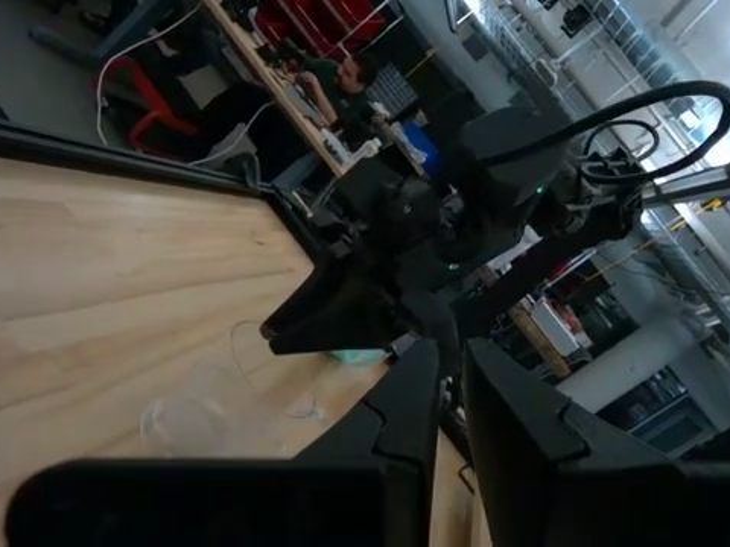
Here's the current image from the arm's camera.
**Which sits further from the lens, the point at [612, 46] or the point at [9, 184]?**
The point at [612, 46].

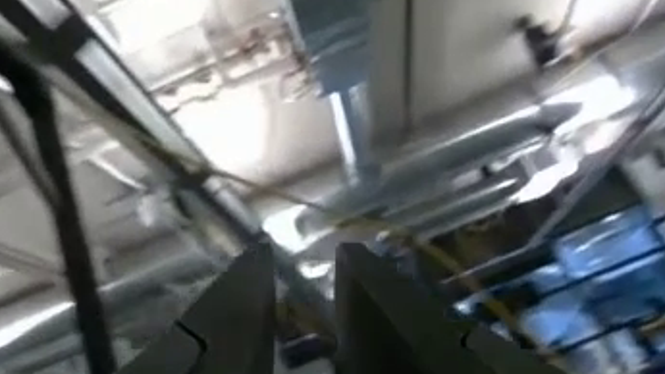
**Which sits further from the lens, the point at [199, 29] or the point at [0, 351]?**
The point at [0, 351].

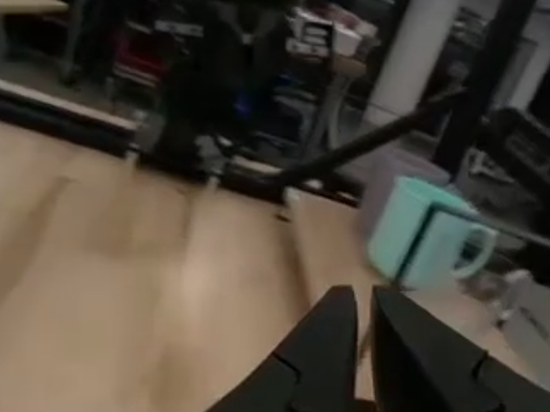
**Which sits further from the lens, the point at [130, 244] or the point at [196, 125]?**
The point at [196, 125].

